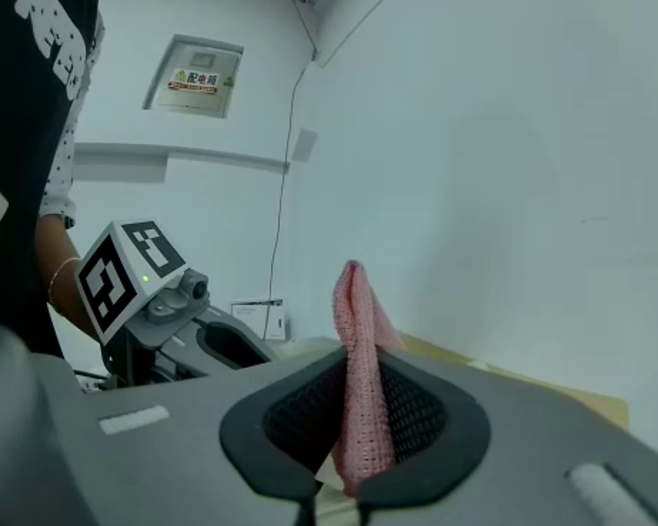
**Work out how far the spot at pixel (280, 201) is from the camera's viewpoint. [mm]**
1204 millimetres

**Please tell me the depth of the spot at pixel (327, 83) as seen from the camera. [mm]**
973 millimetres

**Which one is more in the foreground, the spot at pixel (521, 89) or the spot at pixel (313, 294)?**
the spot at pixel (521, 89)

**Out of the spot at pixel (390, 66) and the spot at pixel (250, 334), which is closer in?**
the spot at pixel (250, 334)

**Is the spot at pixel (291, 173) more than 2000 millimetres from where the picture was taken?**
no

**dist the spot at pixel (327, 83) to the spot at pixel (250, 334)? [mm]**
1312 millimetres

